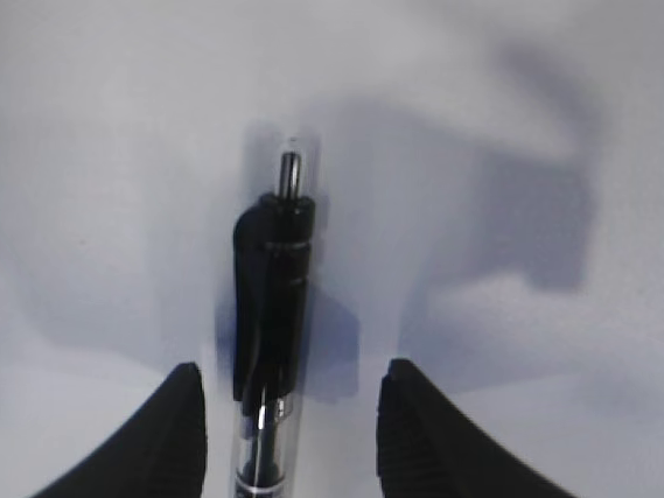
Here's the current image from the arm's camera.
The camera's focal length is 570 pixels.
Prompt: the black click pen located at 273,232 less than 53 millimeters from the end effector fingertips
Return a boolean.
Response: True

